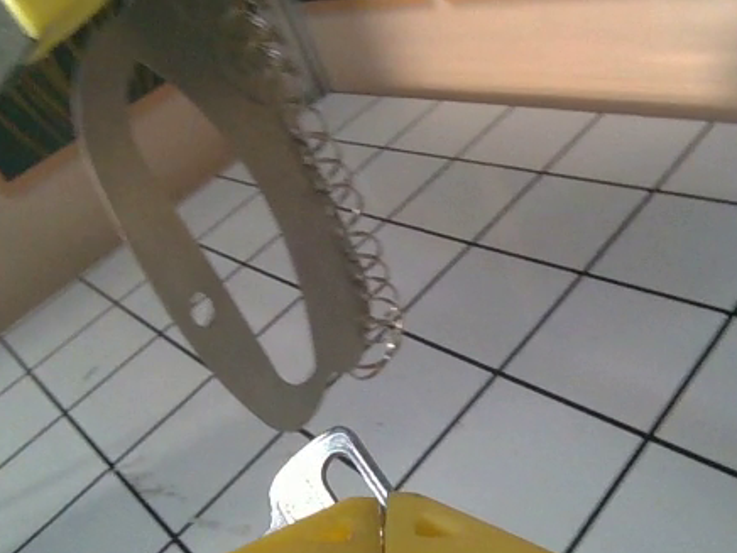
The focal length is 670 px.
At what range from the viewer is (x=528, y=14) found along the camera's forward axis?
634mm

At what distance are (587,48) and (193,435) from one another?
477mm

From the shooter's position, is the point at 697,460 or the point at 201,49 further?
the point at 697,460

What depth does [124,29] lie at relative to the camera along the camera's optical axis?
0.153 m

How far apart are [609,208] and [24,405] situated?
0.514 m

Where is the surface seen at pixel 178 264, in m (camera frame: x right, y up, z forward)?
(-0.050, 0.003, 0.175)

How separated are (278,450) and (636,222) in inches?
11.72

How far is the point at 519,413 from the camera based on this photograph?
0.388 m

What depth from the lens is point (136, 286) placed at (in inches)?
26.44

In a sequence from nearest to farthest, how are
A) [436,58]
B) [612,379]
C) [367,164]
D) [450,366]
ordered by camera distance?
[612,379], [450,366], [367,164], [436,58]

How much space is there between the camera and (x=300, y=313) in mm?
538

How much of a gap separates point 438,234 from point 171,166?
0.420 m

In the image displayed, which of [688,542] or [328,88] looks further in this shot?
[328,88]

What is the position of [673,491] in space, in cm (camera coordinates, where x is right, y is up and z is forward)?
(14.8, -10.4, 32.0)

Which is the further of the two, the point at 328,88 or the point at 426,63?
the point at 328,88

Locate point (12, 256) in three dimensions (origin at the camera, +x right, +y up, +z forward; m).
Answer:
(-0.390, 0.022, 0.728)

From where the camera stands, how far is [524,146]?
0.615m

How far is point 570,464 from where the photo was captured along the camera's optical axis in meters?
0.350

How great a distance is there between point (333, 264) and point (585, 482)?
22.1cm

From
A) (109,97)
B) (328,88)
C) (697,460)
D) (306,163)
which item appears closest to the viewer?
(109,97)

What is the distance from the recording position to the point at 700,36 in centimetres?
53.4

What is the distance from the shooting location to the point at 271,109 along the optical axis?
17.4cm

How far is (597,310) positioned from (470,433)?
11.9cm
